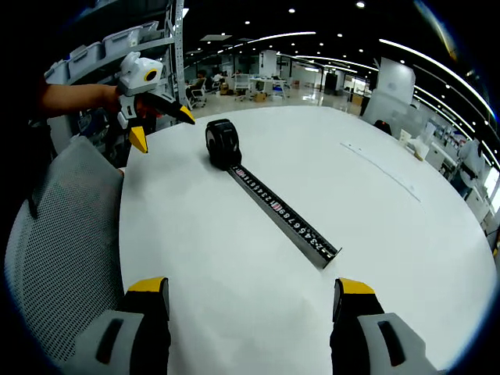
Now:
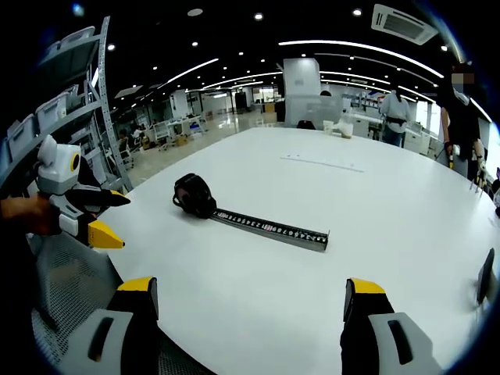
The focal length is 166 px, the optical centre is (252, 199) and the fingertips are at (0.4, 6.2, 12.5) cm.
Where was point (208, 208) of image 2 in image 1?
[230, 161]
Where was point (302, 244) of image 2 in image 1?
[302, 246]
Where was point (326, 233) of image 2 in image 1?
[336, 249]
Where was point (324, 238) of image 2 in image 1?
[330, 254]
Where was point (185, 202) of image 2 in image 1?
[210, 147]
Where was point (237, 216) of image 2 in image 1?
[253, 179]
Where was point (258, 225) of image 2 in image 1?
[268, 199]
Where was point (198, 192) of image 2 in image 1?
[223, 140]
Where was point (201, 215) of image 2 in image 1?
[219, 165]
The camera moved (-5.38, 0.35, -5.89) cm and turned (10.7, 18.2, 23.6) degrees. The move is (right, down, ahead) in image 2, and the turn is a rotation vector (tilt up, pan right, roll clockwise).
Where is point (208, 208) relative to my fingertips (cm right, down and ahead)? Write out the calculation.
Same point in image 1: (230, 161)
Lens distortion: small
Corrected for the turn = (230, 161) rotated by (-10.7, -18.2, -23.6) degrees = (166, 214)
Disparity in x = 166 - 208 = -42 px
Pixels from centre = 166 - 252 = -86 px
Depth = (focal length · move right - pixels from centre · move ahead) / disparity = (166 · (-5.38) - (-86) · (-5.89)) / (-42) = (-893.08 - 506.54) / (-42) = -1399.62 / (-42) = 33.3 cm
Right of the camera ≈ -9.0 cm
Down from the camera ≈ 1.9 cm
Offset = (right, down, depth) - fingertips = (-9.0, 1.9, 33.3) - (0.4, 6.2, 12.5) = (-9.4, -4.3, 20.8) cm
Between the fingers? no
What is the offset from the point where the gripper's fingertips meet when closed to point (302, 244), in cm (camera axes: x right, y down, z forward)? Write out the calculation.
Same point in image 1: (302, 246)
Lens distortion: small
Corrected for the turn = (302, 246) rotated by (-10.7, -18.2, -23.6) degrees = (271, 263)
Disparity in x = 271 - 302 = -31 px
Pixels from centre = 271 - 252 = 19 px
Depth = (focal length · move right - pixels from centre · move ahead) / disparity = (166 · (-5.38) - 19 · (-5.89)) / (-31) = (-893.08 - (-111.91)) / (-31) = -781.17 / (-31) = 25.2 cm
Right of the camera ≈ 8.1 cm
Down from the camera ≈ 7.2 cm
Offset = (right, down, depth) - fingertips = (8.1, 7.2, 25.2) - (0.4, 6.2, 12.5) = (7.7, 1.0, 12.7) cm
Between the fingers? no
